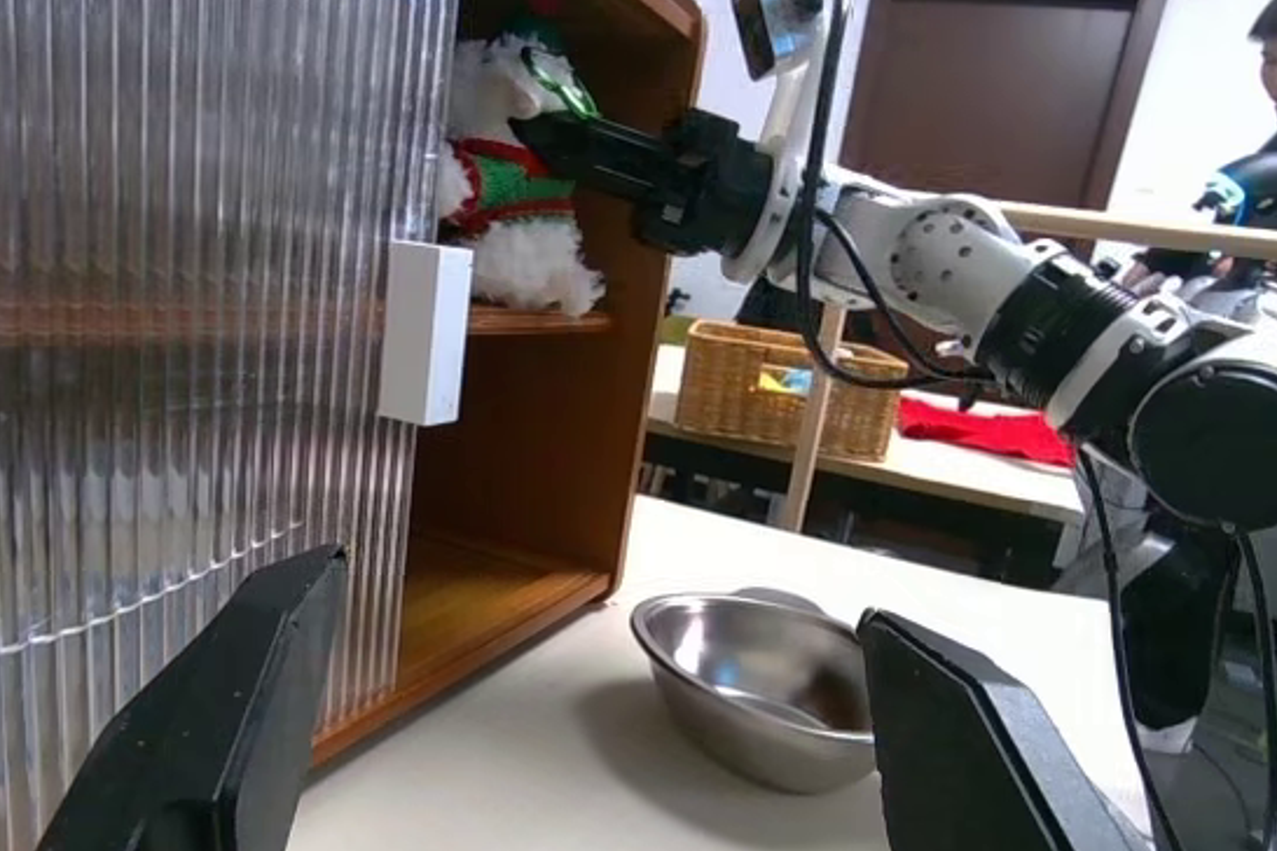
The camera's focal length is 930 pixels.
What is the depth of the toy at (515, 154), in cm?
40.0
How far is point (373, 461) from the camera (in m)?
0.31
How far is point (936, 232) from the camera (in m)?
0.39
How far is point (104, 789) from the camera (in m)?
0.07
